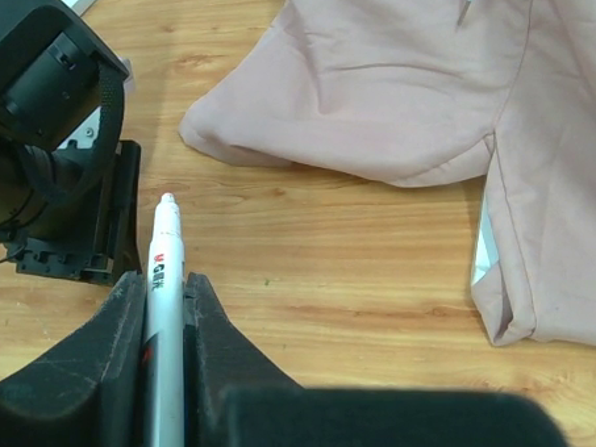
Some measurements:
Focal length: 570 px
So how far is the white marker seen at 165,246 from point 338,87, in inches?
Roughly 14.6 inches.
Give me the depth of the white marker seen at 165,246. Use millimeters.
Roughly 149 millimeters.
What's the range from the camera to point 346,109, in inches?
Roughly 19.4 inches.
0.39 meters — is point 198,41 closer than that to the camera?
Nope.
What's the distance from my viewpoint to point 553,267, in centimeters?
Roughly 39.7 centimeters.
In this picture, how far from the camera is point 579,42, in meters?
Roughly 0.354 meters.
